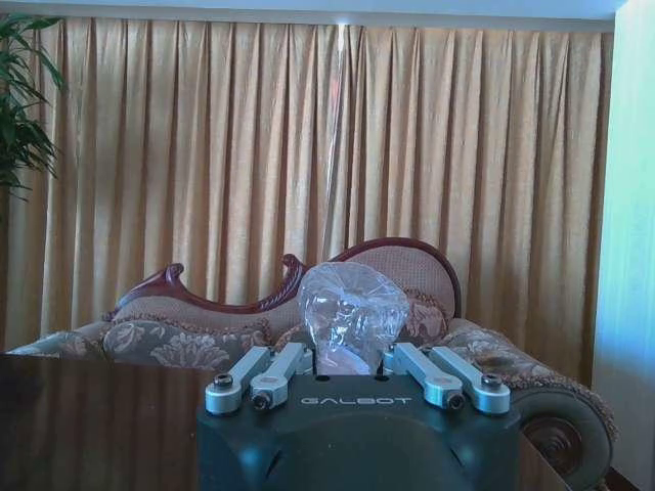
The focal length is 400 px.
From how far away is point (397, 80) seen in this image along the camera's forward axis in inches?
96.23

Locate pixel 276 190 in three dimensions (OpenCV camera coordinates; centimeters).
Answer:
(-28.1, -34.8, 245.0)

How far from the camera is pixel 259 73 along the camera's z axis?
8.045ft

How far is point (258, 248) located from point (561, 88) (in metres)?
2.07

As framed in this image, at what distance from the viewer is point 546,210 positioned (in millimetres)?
2404

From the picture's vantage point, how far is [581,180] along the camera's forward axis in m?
2.37

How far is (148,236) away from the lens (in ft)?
8.27

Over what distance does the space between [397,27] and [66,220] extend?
94.62 inches

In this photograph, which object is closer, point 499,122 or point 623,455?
point 623,455

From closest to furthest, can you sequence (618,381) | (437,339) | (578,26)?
(437,339)
(618,381)
(578,26)

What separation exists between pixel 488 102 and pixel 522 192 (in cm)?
58.2

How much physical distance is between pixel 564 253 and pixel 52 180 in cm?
320.1

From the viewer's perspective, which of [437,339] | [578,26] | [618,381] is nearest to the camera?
[437,339]

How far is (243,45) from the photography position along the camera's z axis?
8.047ft

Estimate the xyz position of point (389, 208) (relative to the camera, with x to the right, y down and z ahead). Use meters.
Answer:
(0.410, -0.244, 2.475)

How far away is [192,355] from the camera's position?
5.429 feet

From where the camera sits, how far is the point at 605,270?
1927 millimetres

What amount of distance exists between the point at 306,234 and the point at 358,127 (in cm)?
73.0

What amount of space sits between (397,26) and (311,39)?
0.53 metres

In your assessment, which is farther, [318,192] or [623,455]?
[318,192]

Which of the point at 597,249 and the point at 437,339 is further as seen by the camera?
the point at 597,249

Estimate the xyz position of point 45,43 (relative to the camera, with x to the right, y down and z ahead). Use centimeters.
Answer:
(-173.0, -127.6, 248.0)

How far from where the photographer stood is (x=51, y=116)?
2500 millimetres
